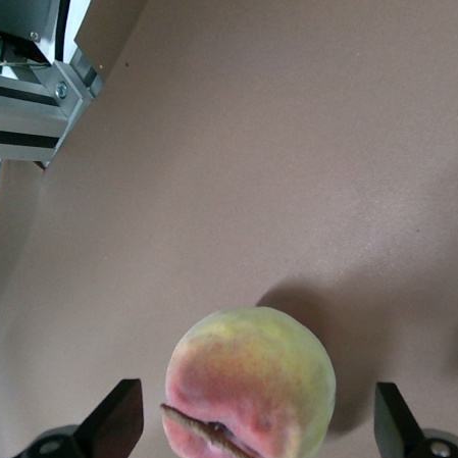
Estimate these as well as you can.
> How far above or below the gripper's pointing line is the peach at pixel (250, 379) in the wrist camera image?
up by 10 mm
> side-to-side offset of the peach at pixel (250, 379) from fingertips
left by 4 mm
